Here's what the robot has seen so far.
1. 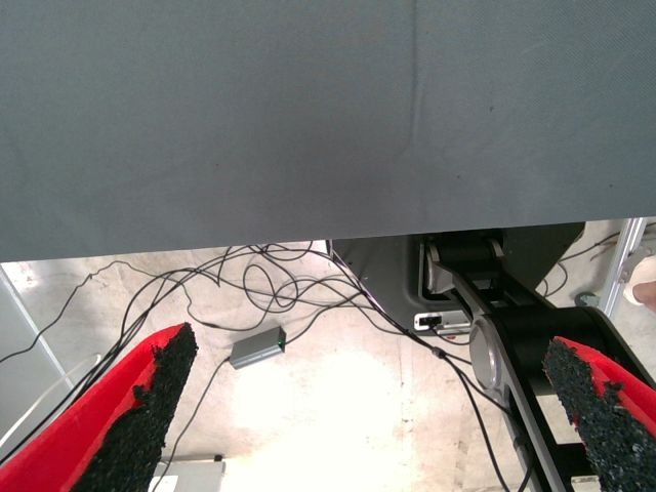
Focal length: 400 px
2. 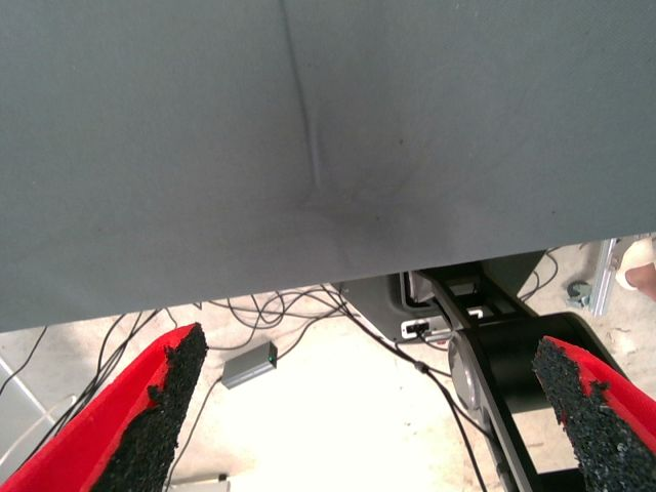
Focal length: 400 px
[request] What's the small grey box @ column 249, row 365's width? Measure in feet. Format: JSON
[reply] {"estimate_ft": 0.3}
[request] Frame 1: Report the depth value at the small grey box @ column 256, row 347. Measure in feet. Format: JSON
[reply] {"estimate_ft": 4.7}
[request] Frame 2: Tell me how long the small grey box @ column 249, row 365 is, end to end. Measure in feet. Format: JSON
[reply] {"estimate_ft": 0.7}
